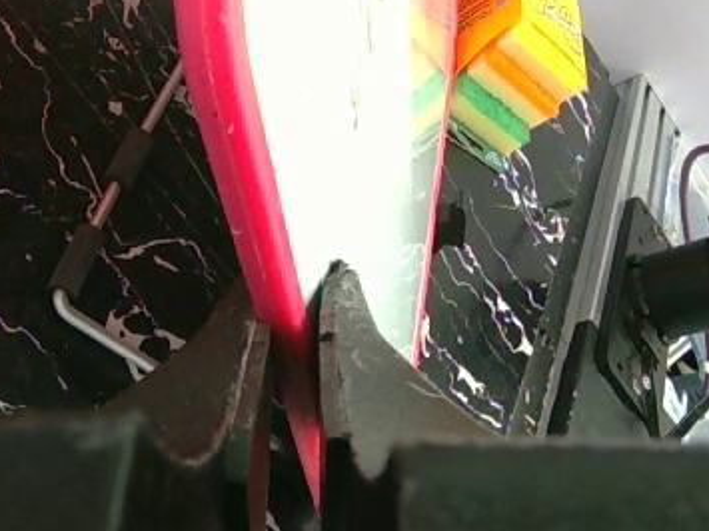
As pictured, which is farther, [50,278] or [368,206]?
[50,278]

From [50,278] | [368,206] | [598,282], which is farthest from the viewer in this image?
[598,282]

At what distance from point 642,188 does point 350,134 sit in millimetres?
593

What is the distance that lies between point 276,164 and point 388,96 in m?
0.11

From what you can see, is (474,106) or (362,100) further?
(474,106)

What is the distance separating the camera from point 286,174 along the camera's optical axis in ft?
0.34

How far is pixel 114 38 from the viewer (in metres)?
0.30

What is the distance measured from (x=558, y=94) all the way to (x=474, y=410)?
0.20 meters

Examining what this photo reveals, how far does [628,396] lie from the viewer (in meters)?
0.52

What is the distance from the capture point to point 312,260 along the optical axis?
122mm

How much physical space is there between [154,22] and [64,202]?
102 mm

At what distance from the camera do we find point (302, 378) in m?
0.12

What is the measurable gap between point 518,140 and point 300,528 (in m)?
0.29

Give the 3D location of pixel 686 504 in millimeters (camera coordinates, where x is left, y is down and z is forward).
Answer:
(-14, 10, 34)

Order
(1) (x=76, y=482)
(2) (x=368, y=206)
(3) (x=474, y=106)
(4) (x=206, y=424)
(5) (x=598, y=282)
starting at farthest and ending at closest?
(5) (x=598, y=282)
(3) (x=474, y=106)
(2) (x=368, y=206)
(4) (x=206, y=424)
(1) (x=76, y=482)

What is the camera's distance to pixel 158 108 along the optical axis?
312mm

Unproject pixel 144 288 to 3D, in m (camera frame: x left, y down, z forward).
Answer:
(0.077, 0.008, 0.282)

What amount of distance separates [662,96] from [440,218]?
528mm

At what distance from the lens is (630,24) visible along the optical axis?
0.77 m

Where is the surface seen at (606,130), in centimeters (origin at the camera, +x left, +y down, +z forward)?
(-22.5, -12.2, 70.6)

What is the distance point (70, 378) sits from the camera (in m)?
0.25

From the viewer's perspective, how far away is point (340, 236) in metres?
0.15

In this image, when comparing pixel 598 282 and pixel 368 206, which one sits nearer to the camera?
pixel 368 206
